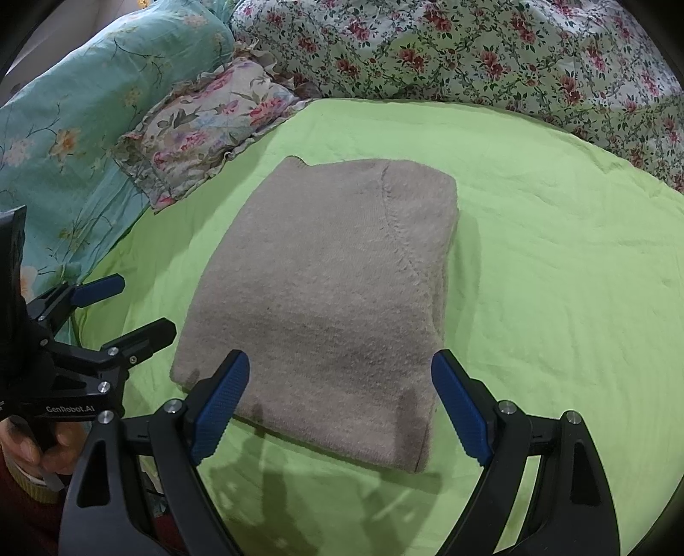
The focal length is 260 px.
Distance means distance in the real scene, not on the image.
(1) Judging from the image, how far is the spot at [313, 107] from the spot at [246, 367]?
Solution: 55 centimeters
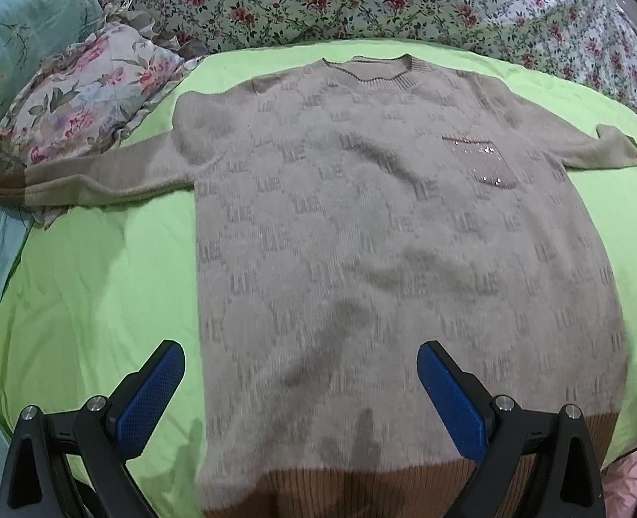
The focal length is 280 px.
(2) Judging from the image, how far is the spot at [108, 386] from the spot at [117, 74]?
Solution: 50 centimeters
